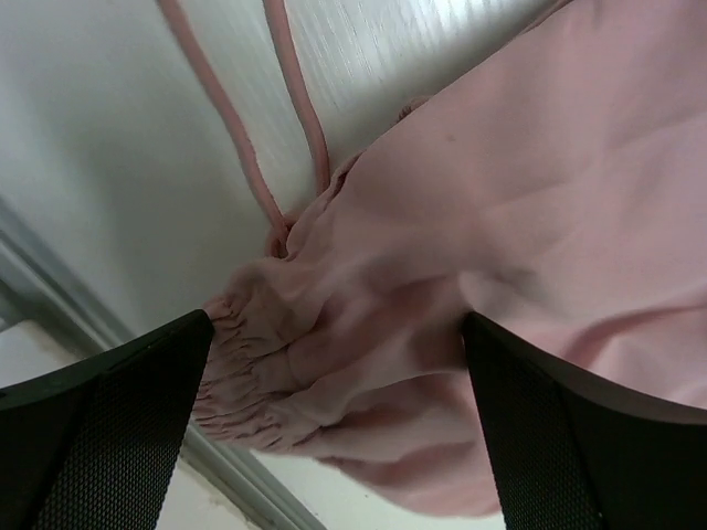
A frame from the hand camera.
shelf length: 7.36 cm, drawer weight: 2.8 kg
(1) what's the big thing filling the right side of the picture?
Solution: it's a piece of soft pink fabric, probably a garment.
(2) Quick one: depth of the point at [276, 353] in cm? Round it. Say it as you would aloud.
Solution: fourteen centimetres
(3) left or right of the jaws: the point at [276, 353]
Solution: left
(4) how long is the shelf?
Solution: the shelf is 7.36 cm long.
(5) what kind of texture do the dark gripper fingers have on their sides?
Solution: they have a fine mesh-like pattern of tiny bumps or dots.
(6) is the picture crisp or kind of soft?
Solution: it's kind of soft and a bit blurry, especially on the cloth.
